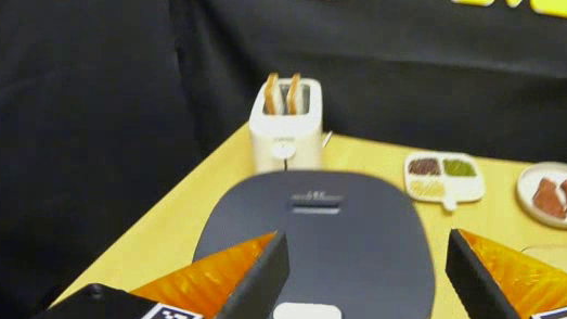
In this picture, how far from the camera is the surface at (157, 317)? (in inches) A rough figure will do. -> approx. 3 in
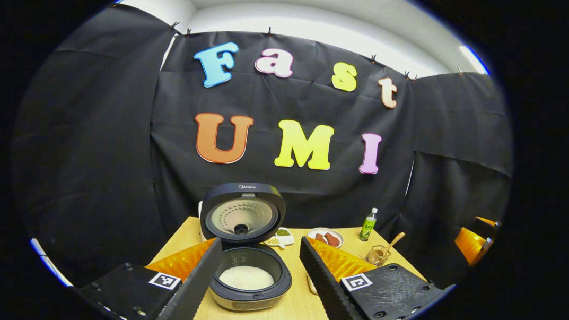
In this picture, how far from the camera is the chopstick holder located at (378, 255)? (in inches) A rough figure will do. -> approx. 19 in
